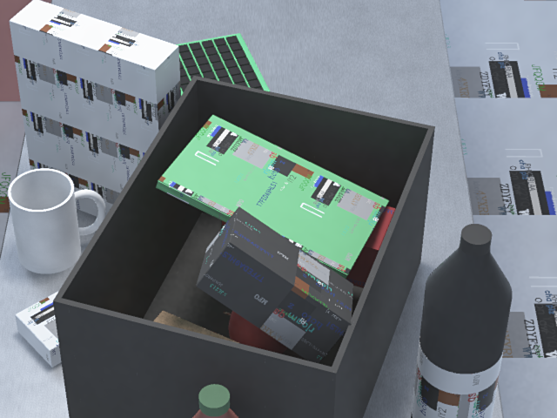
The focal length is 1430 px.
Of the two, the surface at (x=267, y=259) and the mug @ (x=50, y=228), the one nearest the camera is the surface at (x=267, y=259).
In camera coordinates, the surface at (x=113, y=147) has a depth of 1.77 metres.
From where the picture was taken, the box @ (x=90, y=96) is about 1.73 metres away.
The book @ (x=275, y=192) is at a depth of 1.61 metres.
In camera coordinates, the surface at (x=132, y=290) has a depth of 1.67 metres.
